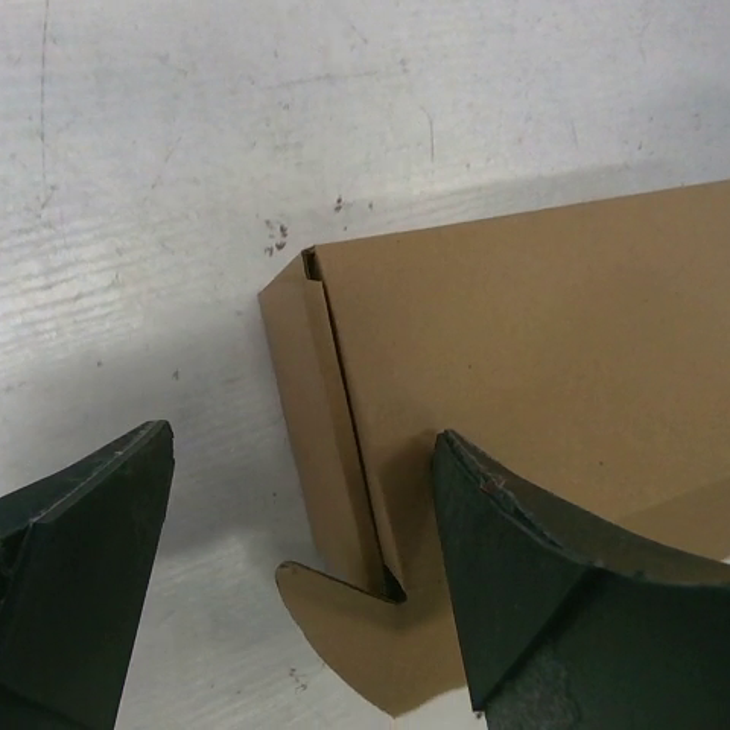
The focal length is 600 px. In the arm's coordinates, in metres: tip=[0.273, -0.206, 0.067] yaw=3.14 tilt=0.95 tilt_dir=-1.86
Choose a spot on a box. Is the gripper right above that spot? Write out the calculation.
Box: at (615, 345)
Spot straight below the gripper: (248, 425)
Offset right in the picture ≈ 0.095 m
Offset up in the picture ≈ 0.025 m
Picture right, in the arm's axes = (cos(yaw), sin(yaw)) = (cos(3.14), sin(3.14)) = (-1.000, 0.002)
Picture up, in the arm's axes = (-sin(yaw), cos(yaw)) = (-0.002, -1.000)
Move = offset right × picture right + offset up × picture up = 0.095 × (-1.000, 0.002) + 0.025 × (-0.002, -1.000) = (-0.095, -0.025) m
New position = tip + move = (0.273, -0.206) + (-0.095, -0.025) = (0.178, -0.231) m
Length of the move = √((-0.095)² + (-0.025)²) = 0.098 m
Lined up (within 0.02 m)? 0.098 ≥ 0.02, so no
